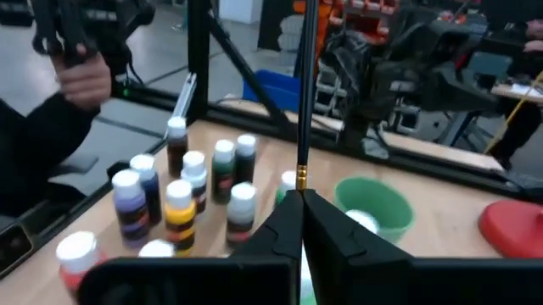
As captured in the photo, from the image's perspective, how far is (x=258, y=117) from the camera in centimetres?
65.3

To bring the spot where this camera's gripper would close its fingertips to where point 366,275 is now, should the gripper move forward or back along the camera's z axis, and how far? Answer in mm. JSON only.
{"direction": "back", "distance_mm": 62}

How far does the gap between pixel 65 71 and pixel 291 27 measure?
2.254m

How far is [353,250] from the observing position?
6.1 cm

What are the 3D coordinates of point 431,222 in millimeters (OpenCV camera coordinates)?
(265, 114, 459)

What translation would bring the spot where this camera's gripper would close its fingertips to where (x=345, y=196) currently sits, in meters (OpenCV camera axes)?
(0.075, 0.031, 0.215)

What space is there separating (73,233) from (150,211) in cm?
9.9

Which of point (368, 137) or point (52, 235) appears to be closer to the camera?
point (52, 235)

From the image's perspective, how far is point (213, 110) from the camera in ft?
2.169

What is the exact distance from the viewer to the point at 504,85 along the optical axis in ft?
5.679

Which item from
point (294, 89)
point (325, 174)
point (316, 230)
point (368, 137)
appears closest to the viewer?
point (316, 230)

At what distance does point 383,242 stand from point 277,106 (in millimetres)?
543

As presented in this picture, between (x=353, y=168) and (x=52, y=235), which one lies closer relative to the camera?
(x=52, y=235)

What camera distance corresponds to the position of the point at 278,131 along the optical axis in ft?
2.029

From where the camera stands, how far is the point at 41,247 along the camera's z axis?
0.324 metres

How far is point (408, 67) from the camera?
393 mm

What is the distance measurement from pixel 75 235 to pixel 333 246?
0.253 metres

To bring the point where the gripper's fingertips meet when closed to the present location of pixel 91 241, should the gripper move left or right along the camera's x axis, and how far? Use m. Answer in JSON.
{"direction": "left", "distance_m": 0.165}

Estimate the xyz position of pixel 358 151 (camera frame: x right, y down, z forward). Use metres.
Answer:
(0.183, -0.006, 0.590)

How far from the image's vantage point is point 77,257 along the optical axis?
0.222 meters

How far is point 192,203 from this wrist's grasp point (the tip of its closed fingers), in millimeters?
230

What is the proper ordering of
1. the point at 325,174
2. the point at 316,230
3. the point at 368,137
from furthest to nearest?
the point at 368,137, the point at 325,174, the point at 316,230

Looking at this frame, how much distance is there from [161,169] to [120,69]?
0.355 m

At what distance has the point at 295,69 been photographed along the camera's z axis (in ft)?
8.314

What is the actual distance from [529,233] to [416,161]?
221mm

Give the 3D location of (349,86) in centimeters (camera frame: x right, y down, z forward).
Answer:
(14.9, -13.2, 53.9)

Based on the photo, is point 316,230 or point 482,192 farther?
point 482,192
